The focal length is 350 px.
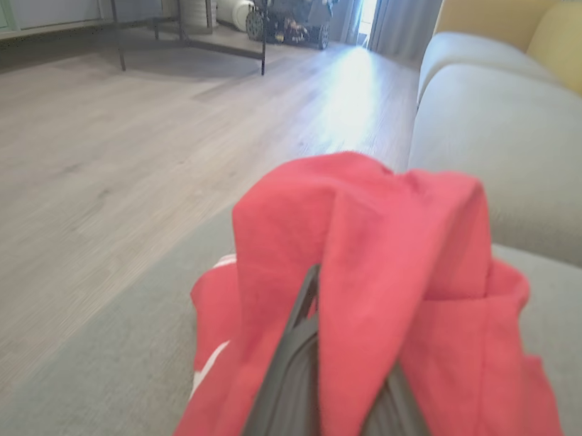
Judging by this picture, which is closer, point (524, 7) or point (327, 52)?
point (524, 7)

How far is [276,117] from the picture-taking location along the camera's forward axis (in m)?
1.567

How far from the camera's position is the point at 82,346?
0.714 ft

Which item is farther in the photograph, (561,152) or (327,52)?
(327,52)

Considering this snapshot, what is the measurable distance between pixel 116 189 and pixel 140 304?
2.788 ft

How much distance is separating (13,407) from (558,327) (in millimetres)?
344

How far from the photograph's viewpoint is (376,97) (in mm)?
2048

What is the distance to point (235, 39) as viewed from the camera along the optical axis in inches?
113.72

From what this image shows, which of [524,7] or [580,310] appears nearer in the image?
[580,310]

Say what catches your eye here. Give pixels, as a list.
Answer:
- garment (387, 257)

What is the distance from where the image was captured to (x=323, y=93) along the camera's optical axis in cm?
197.0

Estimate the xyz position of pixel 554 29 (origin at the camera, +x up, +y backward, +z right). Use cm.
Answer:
(103.9, -176.8, 143.1)

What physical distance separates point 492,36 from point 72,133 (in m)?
2.477

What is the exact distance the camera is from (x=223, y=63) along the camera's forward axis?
2.202 meters

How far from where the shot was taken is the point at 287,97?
1.821 metres

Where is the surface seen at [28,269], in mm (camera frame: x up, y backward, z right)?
(-106, -740, -528)

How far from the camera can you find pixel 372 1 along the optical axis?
3.201m

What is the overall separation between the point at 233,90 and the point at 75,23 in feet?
2.946
